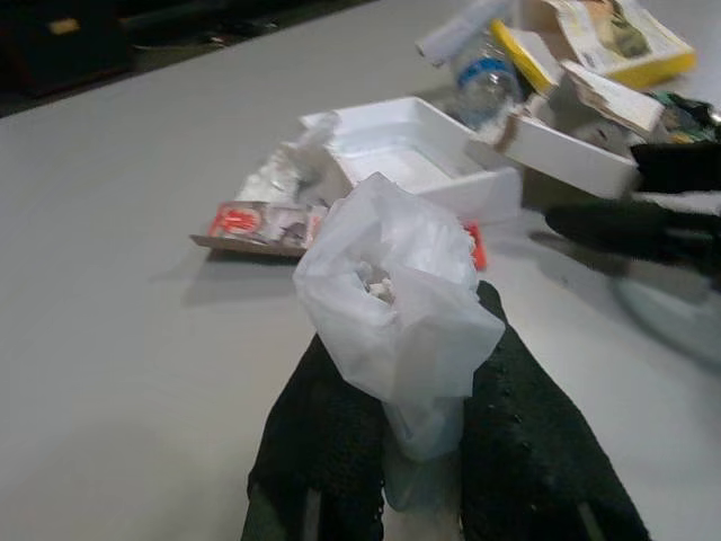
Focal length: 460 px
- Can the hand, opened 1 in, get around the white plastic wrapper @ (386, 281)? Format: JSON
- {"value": false}
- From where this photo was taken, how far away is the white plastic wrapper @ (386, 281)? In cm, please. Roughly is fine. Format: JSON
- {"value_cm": 7}
